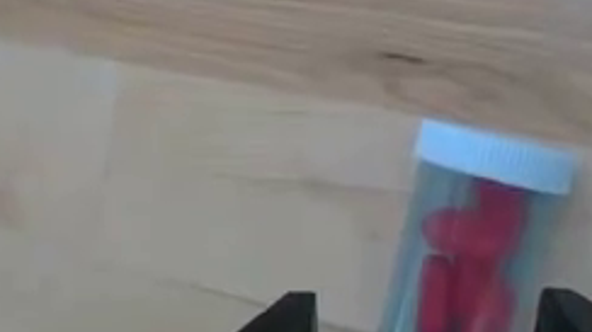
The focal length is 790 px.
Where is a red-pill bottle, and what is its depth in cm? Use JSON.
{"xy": [493, 178], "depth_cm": 12.2}
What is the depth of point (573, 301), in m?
0.102
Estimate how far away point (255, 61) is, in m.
0.163
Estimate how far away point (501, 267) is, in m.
0.135
